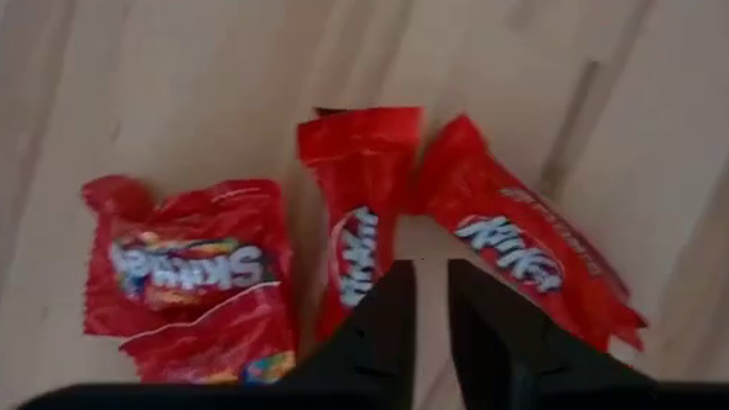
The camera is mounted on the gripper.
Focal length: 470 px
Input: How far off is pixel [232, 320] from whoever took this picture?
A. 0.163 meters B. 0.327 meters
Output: A.
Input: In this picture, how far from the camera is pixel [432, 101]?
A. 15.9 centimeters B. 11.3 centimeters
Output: A.
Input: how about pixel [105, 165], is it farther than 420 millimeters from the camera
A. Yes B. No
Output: B.
